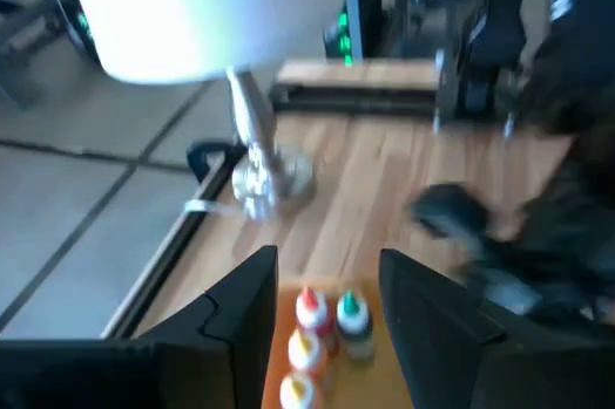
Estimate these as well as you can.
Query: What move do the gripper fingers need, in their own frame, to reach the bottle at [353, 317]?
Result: 1.5 inches right, 6.2 inches down, 7.4 inches forward
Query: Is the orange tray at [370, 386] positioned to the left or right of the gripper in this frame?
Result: right
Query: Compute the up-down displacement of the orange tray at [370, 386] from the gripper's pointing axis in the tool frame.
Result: 9.9 inches down
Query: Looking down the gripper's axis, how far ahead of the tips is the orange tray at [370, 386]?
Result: 7.9 inches
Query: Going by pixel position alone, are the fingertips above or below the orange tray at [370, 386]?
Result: above
